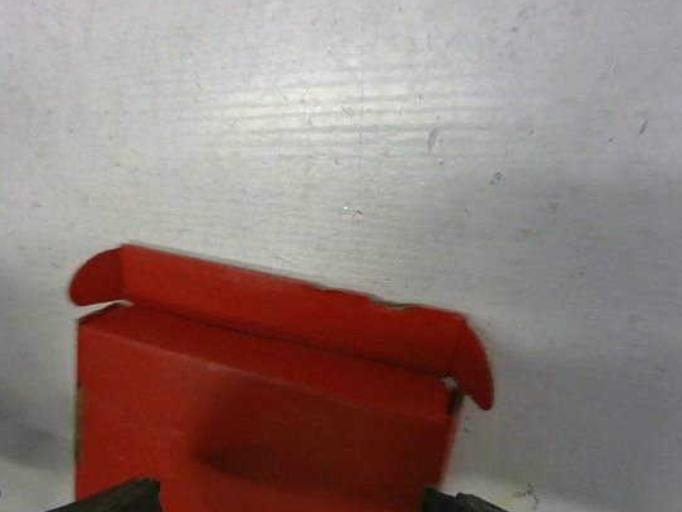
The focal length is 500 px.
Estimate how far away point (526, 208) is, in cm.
13.7
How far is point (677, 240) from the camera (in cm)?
12.8
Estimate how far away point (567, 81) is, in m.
0.13
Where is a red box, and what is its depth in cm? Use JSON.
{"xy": [286, 405], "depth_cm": 14.1}
